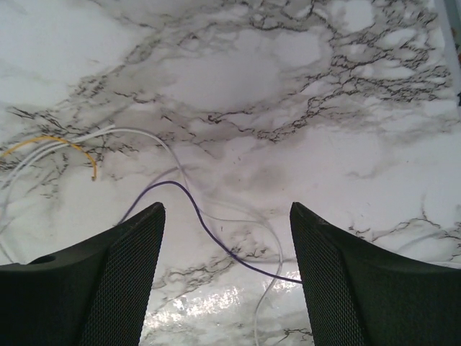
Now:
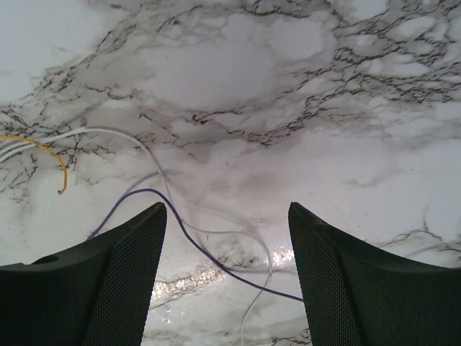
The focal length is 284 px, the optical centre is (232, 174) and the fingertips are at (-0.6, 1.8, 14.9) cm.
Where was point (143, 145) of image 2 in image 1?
[164, 143]
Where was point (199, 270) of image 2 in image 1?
[214, 261]
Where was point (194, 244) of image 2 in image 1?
[211, 236]
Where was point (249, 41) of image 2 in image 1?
[257, 51]
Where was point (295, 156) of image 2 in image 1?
[300, 150]
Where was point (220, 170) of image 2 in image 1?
[232, 165]
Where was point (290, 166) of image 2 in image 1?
[296, 160]
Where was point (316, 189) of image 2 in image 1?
[320, 181]
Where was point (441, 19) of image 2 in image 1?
[420, 30]
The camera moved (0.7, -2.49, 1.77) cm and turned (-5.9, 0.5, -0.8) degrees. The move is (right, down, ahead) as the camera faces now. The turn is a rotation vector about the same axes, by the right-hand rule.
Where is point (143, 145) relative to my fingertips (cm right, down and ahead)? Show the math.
In image 1: (164, 143)
Lens distortion: small
Corrected for the turn = (164, 143) rotated by (5.9, -0.5, 0.8) degrees = (161, 112)
Parallax in y = 112 - 145 = -33 px
Pixels from centre = 112 - 174 = -62 px
Depth = (focal length · move down - pixels from centre · move ahead) / parallax = (284 · (-2.49) - (-62) · 1.77) / (-33) = (-707.16 - (-109.74)) / (-33) = -597.42 / (-33) = 18.1 cm
Right of the camera = (x - centre x) · depth / focal length = (143 - 232) · 18.1 / 284 = -5.7 cm
Down from the camera = (y - centre y) · depth / focal length = (145 - 174) · 18.1 / 284 = -1.8 cm
From the fingertips = (right, down, depth) - fingertips = (-5.7, -1.8, 18.1) - (-0.6, 1.8, 14.9) = (-5.1, -3.6, 3.2) cm
Would closing now pinch that exact spot? no
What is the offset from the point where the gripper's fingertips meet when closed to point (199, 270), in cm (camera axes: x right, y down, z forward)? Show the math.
In image 1: (214, 261)
Lens distortion: small
Corrected for the turn = (214, 261) rotated by (5.9, -0.5, 0.8) degrees = (211, 230)
Parallax in y = 230 - 270 = -40 px
Pixels from centre = 230 - 174 = 56 px
Depth = (focal length · move down - pixels from centre · move ahead) / parallax = (284 · (-2.49) - 56 · 1.77) / (-40) = (-707.16 - 99.12) / (-40) = -806.28 / (-40) = 20.2 cm
Right of the camera = (x - centre x) · depth / focal length = (199 - 232) · 20.2 / 284 = -2.3 cm
Down from the camera = (y - centre y) · depth / focal length = (270 - 174) · 20.2 / 284 = 6.8 cm
From the fingertips = (right, down, depth) - fingertips = (-2.3, 6.8, 20.2) - (-0.6, 1.8, 14.9) = (-1.7, 5.0, 5.3) cm
Would closing now pinch that exact spot? no
